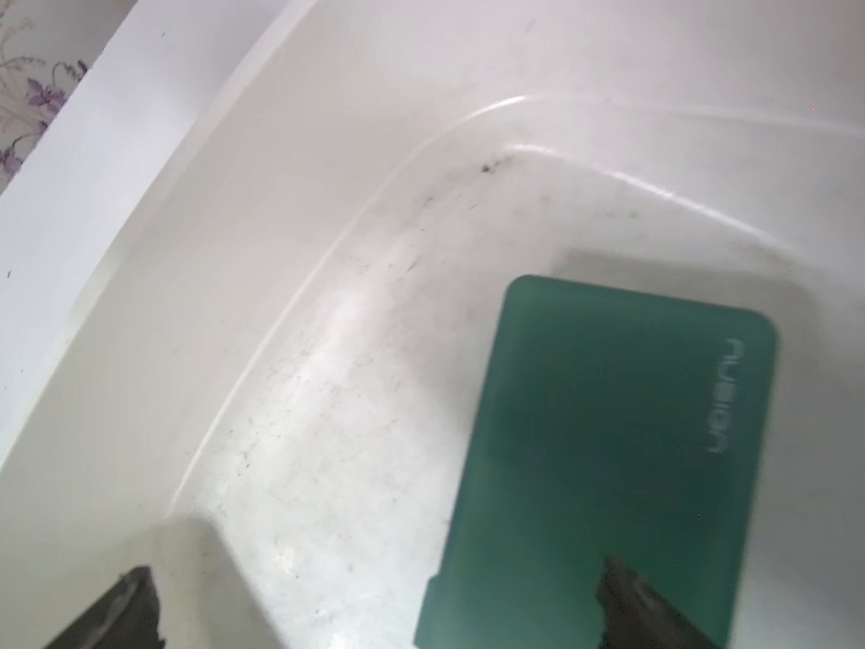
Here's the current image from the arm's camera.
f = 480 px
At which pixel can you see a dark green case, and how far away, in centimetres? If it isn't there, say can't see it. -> [605, 452], 12.4 cm
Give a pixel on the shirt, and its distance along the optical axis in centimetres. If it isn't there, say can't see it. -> can't see it
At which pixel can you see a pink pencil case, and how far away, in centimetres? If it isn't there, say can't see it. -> can't see it
